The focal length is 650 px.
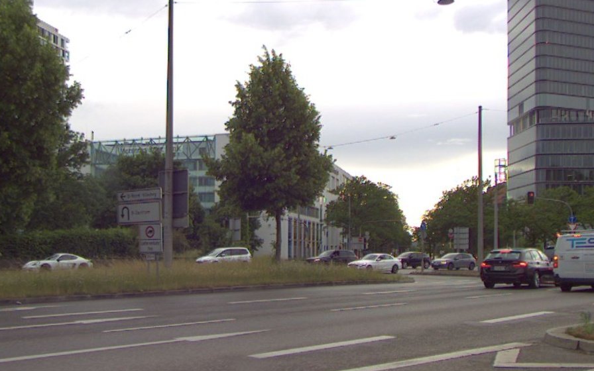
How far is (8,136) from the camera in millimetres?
18880

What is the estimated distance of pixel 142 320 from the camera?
36.2ft

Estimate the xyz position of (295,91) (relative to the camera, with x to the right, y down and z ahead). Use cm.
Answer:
(-16, -403, 2972)

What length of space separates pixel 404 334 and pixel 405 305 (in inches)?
180

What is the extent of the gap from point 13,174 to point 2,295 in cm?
499

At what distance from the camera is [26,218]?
157 ft

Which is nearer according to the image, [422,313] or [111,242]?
[422,313]

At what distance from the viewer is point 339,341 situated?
28.7ft

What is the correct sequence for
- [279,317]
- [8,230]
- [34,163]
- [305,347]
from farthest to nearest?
[8,230]
[34,163]
[279,317]
[305,347]

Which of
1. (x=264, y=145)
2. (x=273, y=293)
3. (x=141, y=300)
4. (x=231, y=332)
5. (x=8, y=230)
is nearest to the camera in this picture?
(x=231, y=332)

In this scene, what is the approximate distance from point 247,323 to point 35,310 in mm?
5067

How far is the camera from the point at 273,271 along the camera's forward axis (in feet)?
85.7

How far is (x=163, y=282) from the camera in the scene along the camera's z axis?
70.3 feet

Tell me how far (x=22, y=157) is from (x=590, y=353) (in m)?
16.7

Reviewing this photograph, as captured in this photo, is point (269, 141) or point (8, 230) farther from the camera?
point (8, 230)

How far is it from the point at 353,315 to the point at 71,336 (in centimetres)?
527

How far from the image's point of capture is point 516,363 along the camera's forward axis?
25.0 ft

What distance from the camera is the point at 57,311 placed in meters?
13.0

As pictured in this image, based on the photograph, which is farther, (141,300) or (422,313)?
(141,300)

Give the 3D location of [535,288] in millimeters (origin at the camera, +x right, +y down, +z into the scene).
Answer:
(6582, 2810, 19335)

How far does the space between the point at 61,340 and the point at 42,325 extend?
197cm

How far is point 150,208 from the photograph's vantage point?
22.3 metres

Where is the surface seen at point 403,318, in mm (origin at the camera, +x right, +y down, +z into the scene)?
(1825, 2251, 11739)
